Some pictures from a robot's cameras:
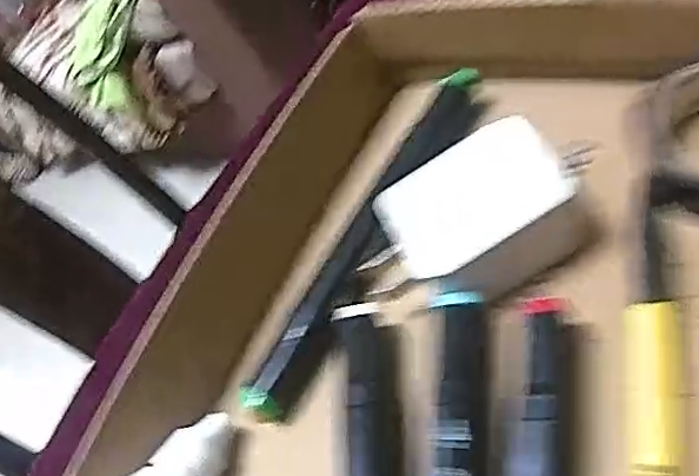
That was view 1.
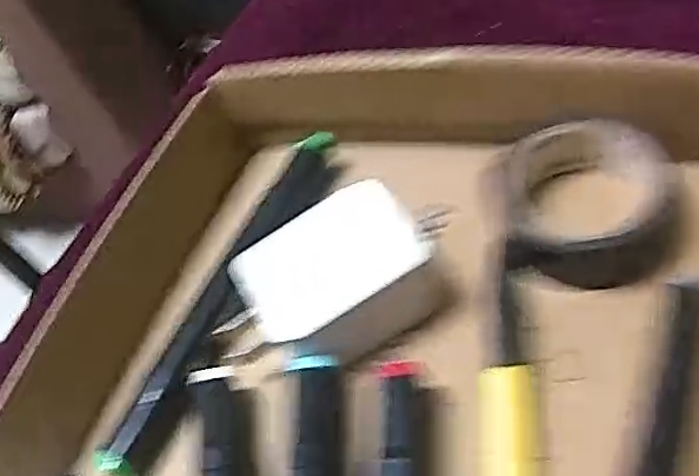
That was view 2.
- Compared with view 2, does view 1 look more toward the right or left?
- left
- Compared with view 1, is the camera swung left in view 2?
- no
